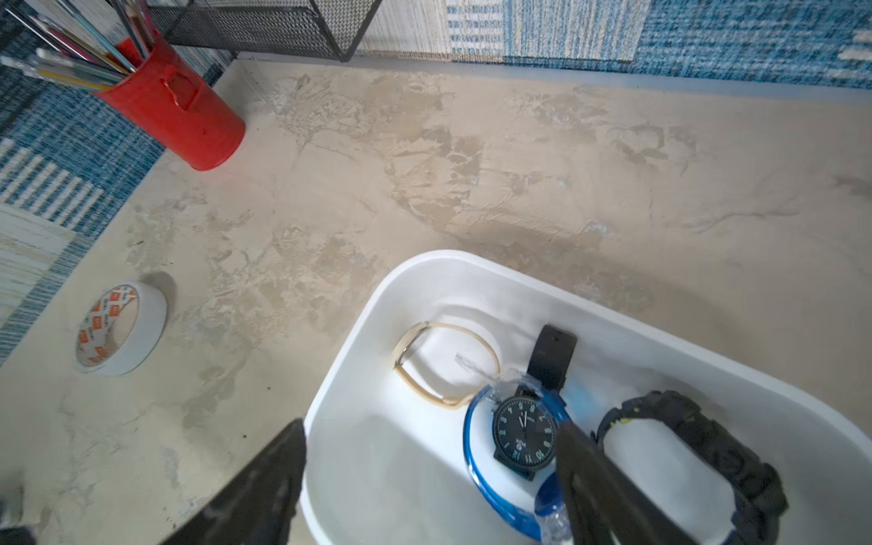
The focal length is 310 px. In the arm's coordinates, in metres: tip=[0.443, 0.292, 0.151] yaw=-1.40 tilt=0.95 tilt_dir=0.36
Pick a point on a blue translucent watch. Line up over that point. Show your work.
Blue translucent watch: pixel (522, 437)
Going straight down, the gripper lands at: (483, 439)
Gap right in the image ≈ 0.025 m
Gap up in the image ≈ 0.001 m
Image right, in the arm's axes = (cos(yaw), sin(yaw)) = (cos(-1.40), sin(-1.40)) = (0.170, -0.985)
Image up, in the arm's axes = (-sin(yaw), cos(yaw)) = (0.985, 0.170)
Move = gap right × image right + gap up × image up = 0.025 × (0.170, -0.985) + 0.001 × (0.985, 0.170) = (0.005, -0.024) m
Goal = tip + move = (0.443, 0.292) + (0.005, -0.024) = (0.448, 0.268) m
Distance to move = √(0.005² + (-0.024)²) = 0.025 m
Lined up before the move (within 0.02 m)? 0.025 ≥ 0.02, so no
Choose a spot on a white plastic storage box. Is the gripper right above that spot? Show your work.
White plastic storage box: pixel (472, 258)
Going straight down, the gripper lands at: (483, 439)
Gap right in the image ≈ 0.008 m, ignoring height (the point only appears left of the landing spot because of the viewpoint)
Gap up in the image ≈ 0.093 m
Image right, in the arm's axes = (cos(yaw), sin(yaw)) = (cos(-1.40), sin(-1.40)) = (0.170, -0.985)
Image up, in the arm's axes = (-sin(yaw), cos(yaw)) = (0.985, 0.170)
Move = gap right × image right + gap up × image up = 0.008 × (0.170, -0.985) + 0.093 × (0.985, 0.170) = (0.093, 0.008) m
Goal = tip + move = (0.443, 0.292) + (0.093, 0.008) = (0.536, 0.300) m
Distance to move = √(0.093² + 0.008²) = 0.093 m
Lined up (within 0.02 m)? 0.093 ≥ 0.02, so no
